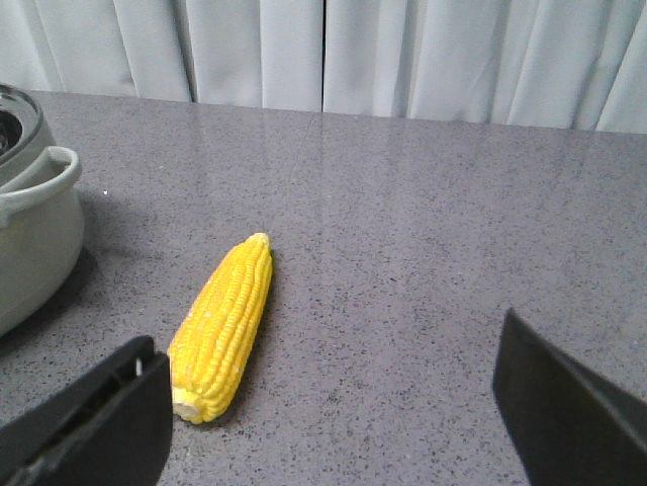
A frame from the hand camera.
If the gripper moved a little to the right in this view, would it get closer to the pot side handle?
no
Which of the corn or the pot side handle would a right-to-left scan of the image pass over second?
the pot side handle
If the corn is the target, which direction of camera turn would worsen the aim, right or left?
right
